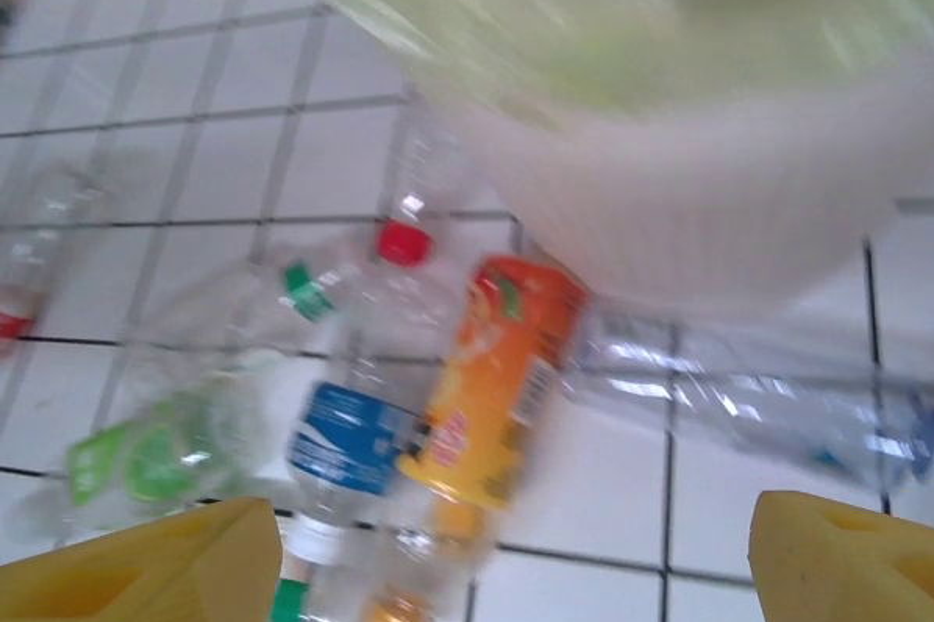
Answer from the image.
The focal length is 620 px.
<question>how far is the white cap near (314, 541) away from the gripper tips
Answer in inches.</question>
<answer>The white cap near (314, 541) is 10.3 in away.</answer>
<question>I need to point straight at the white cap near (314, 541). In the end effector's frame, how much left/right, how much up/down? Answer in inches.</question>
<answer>The gripper should go 3.9 in to the left and 7.2 in down.</answer>
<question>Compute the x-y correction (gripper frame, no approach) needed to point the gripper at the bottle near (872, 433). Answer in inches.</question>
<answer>The sideways and vertical offset from the gripper's axis to the bottle near (872, 433) is 7.1 in to the right and 4.7 in down.</answer>
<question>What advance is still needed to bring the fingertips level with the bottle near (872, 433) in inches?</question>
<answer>6.7 in or so.</answer>
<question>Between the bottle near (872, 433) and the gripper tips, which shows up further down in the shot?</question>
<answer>The gripper tips are further down in the shot.</answer>
